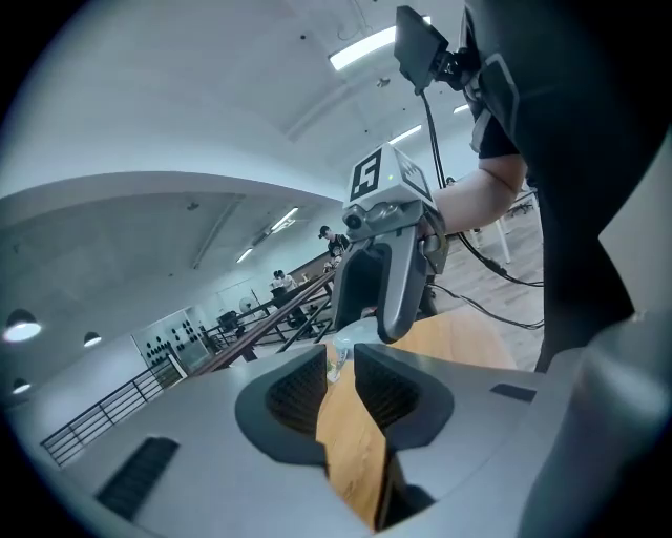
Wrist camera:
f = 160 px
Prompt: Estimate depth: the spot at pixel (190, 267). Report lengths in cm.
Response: 434.9 cm

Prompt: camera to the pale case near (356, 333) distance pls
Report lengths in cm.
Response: 12.8 cm

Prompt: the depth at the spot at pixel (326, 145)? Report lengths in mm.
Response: 3110 mm

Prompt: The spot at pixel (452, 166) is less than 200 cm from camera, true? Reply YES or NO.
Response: NO

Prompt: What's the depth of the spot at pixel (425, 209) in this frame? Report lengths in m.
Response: 0.134 m

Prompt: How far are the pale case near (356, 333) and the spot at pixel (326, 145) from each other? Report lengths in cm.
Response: 413.3 cm

